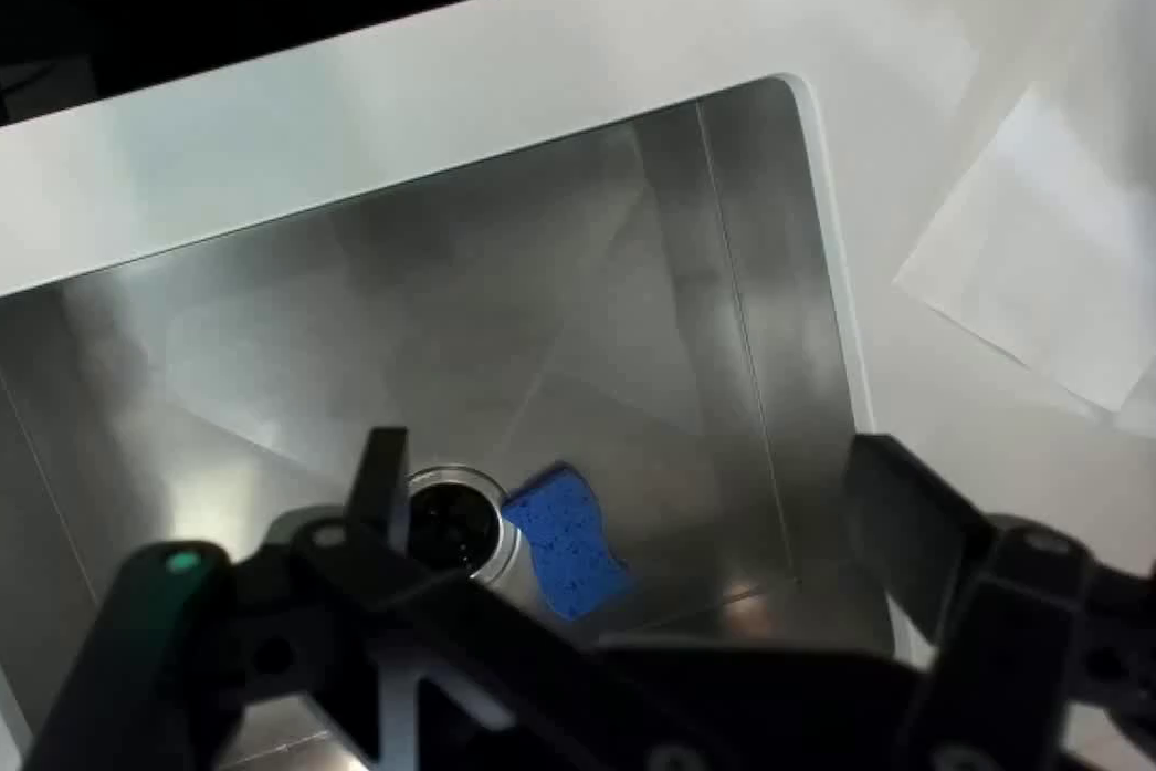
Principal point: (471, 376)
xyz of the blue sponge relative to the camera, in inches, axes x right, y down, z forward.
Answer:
(2.5, 4.2, 25.8)
